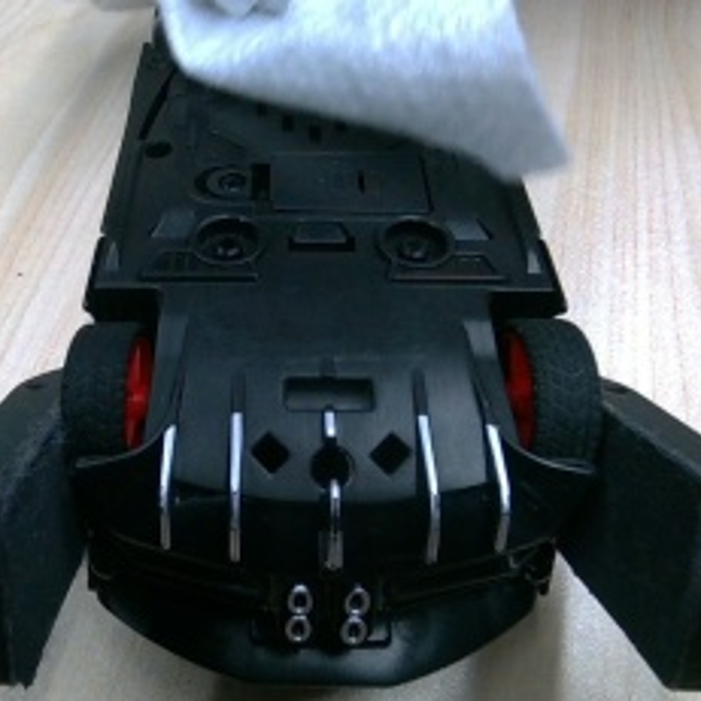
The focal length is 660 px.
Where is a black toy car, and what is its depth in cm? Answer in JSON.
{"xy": [332, 386], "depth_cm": 7.4}
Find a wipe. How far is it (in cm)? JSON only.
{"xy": [408, 68], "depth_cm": 9.8}
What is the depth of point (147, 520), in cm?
7.3
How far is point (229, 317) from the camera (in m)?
0.08
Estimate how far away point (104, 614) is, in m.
0.11
